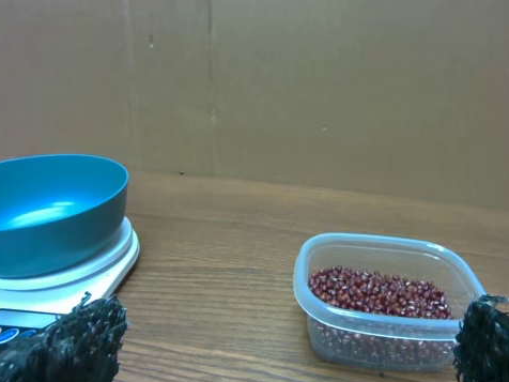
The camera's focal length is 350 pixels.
Starting from the middle of the photo, should the arm slide left or right to avoid the white scale located at x=49, y=293?

right

After a horizontal flip (left swapped with right), which half of the image would the blue bowl located at x=40, y=203 be in, right or left?

right

